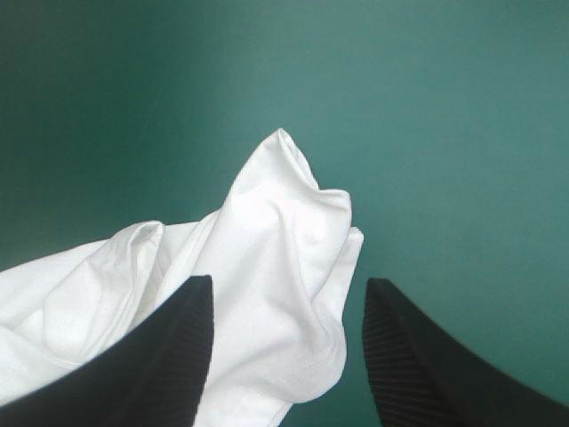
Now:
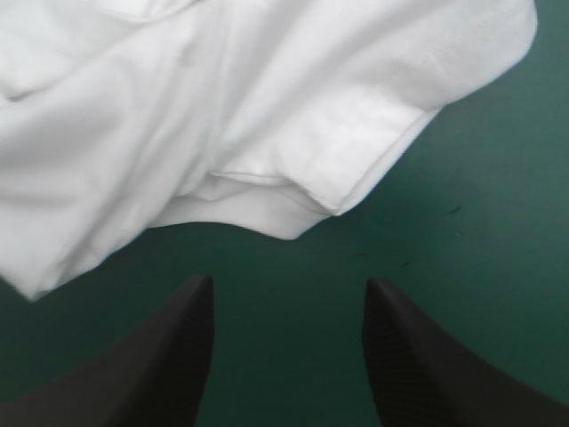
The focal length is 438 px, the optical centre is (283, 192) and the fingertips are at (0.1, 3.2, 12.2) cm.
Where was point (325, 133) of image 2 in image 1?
[219, 421]
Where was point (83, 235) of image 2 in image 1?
out of view
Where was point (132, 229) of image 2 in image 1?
out of view
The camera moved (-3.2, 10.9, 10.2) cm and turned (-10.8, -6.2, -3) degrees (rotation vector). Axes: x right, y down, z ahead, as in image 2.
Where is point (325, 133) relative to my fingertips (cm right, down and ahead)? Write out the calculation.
Match in image 1: (219, 421)
Lens distortion: small
Without the rotation = (219, 421) rotated by (10.8, 6.2, 3) degrees = (261, 320)
Disparity in y = 320 - 133 = 187 px
Pixels from centre = 320 - 192 = 128 px
Depth = (focal length · move down - pixels from centre · move ahead) / disparity = (438 · 10.9 - 128 · 10.2) / 187 = (4774.2 - 1305.6) / 187 = 3468.6 / 187 = 18.5 cm
Right of the camera = (x - centre x) · depth / focal length = (325 - 283) · 18.5 / 438 = 1.8 cm
Down from the camera = (y - centre y) · depth / focal length = (133 - 192) · 18.5 / 438 = -2.5 cm
From the fingertips = (right, down, depth) - fingertips = (1.8, -2.5, 18.5) - (0.1, 3.2, 12.2) = (1.7, -5.7, 6.3) cm
Between the fingers? no
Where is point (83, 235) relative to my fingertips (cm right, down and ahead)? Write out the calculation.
Match in image 1: out of view, so can't triangulate
Estimated depth ≈ 19.7 cm
Right of the camera = (x - centre x) · depth / focal length = (83 - 283) · 19.7 / 438 = -9.0 cm
Down from the camera = (y - centre y) · depth / focal length = (235 - 192) · 19.7 / 438 = 1.9 cm
From the fingertips = (right, down, depth) - fingertips = (-9.0, 1.9, 19.7) - (0.1, 3.2, 12.2) = (-9.1, -1.3, 7.5) cm
Between the fingers? no
